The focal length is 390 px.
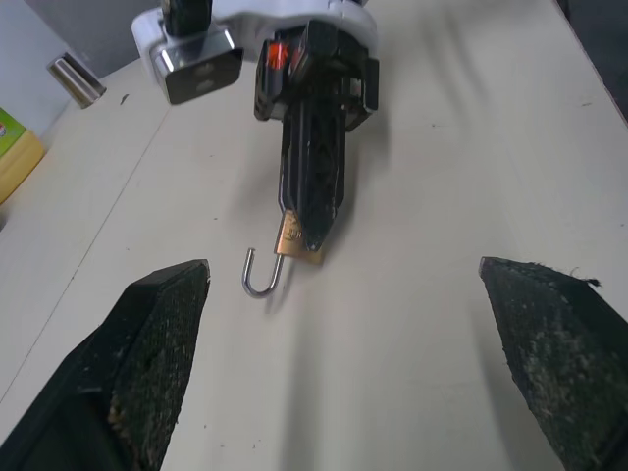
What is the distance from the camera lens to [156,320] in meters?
0.069

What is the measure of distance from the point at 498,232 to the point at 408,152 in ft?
0.236

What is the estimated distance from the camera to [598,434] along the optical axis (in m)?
0.061

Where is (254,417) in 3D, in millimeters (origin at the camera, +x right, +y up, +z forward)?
(-25, -76, 163)

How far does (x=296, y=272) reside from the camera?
0.646 feet

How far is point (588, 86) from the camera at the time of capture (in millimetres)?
183

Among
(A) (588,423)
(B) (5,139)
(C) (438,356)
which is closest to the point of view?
(A) (588,423)

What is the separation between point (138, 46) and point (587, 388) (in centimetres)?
20.4

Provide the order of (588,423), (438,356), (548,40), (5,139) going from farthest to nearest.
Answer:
1. (5,139)
2. (548,40)
3. (438,356)
4. (588,423)

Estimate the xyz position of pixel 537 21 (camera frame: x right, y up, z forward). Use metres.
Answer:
(0.132, 0.128, 0.226)

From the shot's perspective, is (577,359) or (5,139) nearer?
(577,359)

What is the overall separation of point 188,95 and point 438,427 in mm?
181

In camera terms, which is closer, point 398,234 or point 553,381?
point 553,381

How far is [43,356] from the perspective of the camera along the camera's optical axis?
274 mm

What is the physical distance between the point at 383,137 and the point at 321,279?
0.311 ft

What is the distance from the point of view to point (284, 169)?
0.188 m

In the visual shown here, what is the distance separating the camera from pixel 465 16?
0.259m

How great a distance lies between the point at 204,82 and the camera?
18.9cm

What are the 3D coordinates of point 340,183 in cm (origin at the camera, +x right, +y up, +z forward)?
(1.3, 2.7, 19.0)

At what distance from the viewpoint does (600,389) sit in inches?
2.37

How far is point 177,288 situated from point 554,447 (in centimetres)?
8.0

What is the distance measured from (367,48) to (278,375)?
0.523ft

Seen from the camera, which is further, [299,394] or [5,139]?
[5,139]
